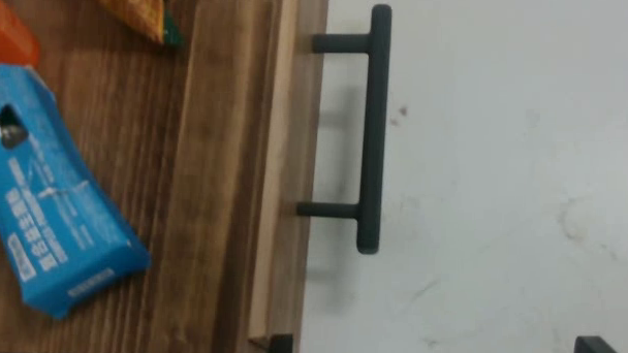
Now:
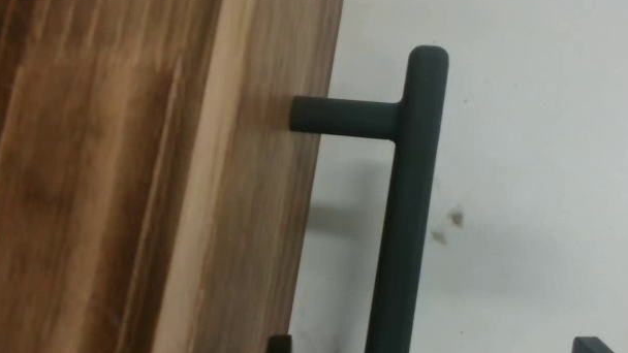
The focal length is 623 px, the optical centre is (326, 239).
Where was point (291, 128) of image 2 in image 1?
[313, 51]
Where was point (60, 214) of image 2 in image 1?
[225, 64]
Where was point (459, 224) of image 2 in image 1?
[405, 114]
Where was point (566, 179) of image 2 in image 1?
[461, 84]
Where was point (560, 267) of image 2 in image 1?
[461, 130]
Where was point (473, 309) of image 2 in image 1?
[416, 158]
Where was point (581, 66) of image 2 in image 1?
[463, 25]
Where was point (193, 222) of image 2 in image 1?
[283, 69]
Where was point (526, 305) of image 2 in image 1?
[445, 152]
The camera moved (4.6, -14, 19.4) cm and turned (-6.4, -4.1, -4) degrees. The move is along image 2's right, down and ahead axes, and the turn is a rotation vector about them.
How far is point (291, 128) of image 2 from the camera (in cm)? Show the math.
Match in image 1: (313, 51)
Lens distortion: small
Without the rotation = (313, 51) rotated by (6.4, 4.1, 4) degrees = (374, -27)
Disparity in y = -27 - 128 = -155 px
Pixels from centre = -27 - 239 = -266 px
Depth = (focal length · move down - pixels from centre · move ahead) / disparity = (623 · (-14) - (-266) · 19.4) / (-155) = (-8722 - (-5160.4)) / (-155) = -3561.6 / (-155) = 23.0 cm
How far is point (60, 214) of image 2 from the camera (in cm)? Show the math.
Match in image 1: (225, 64)
Lens distortion: small
Without the rotation = (225, 64) rotated by (6.4, 4.1, 4) degrees = (283, -17)
Disparity in y = -17 - 214 = -231 px
Pixels from centre = -17 - 239 = -256 px
Depth = (focal length · move down - pixels from centre · move ahead) / disparity = (623 · (-14) - (-256) · 19.4) / (-231) = (-8722 - (-4966.4)) / (-231) = -3755.6 / (-231) = 16.3 cm
